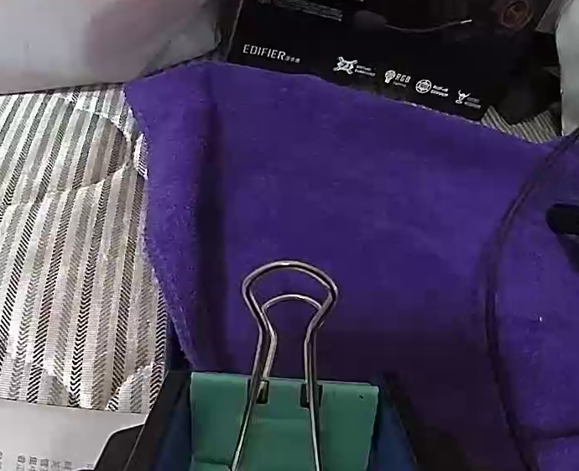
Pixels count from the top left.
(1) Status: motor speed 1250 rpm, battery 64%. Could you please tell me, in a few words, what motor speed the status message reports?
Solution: 1250 rpm
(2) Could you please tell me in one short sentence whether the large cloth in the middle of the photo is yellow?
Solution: No, the large cloth is purple.
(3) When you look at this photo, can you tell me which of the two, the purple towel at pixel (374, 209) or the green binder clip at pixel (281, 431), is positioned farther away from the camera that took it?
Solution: the purple towel
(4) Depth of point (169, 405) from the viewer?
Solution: around 9.7 centimeters
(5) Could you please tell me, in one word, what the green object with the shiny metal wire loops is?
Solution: Clip
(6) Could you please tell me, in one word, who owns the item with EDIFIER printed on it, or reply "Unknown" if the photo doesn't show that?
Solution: Unknown
